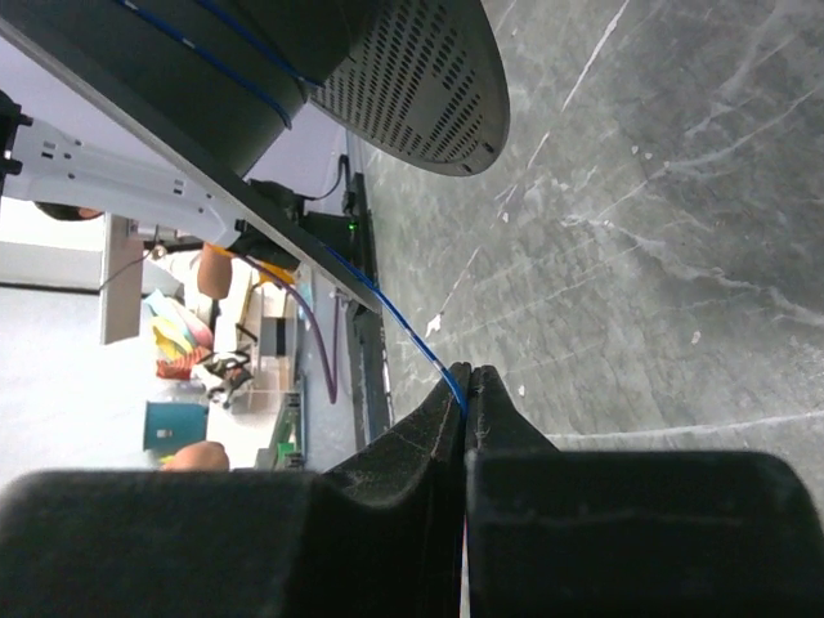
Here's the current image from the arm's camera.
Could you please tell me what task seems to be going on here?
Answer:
Gripping and handling a blue cable
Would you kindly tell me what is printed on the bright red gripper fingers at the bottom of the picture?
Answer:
The gripper fingers are black, not red.
How far left or right should I steer the arm to line up with the spot seen at (416, 77) in m? Positive means right.
Answer:
-0.018
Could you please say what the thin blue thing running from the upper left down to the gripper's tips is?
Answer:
It looks like a thin blue cable or cord.
